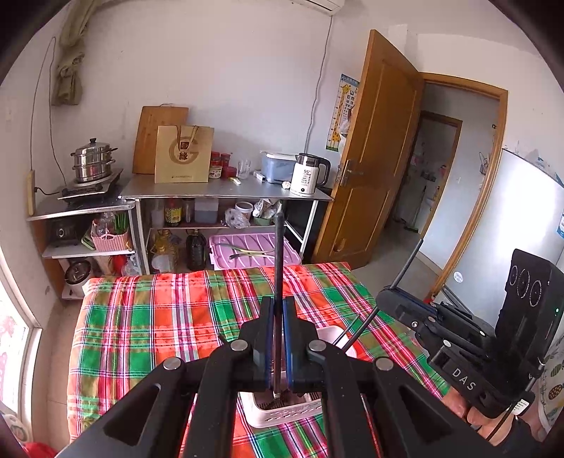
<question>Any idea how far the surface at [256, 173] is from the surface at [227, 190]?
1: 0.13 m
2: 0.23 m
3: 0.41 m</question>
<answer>3: 0.41 m</answer>
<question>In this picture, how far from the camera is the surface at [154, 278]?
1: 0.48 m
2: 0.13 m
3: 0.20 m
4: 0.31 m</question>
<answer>1: 0.48 m</answer>
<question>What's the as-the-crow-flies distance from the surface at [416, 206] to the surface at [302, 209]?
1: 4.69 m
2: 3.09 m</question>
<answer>2: 3.09 m</answer>
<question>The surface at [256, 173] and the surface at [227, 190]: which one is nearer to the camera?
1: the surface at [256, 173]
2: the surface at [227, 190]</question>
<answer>2: the surface at [227, 190]</answer>
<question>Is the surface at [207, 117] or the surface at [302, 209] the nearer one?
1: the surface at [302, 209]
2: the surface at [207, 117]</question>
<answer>2: the surface at [207, 117]</answer>
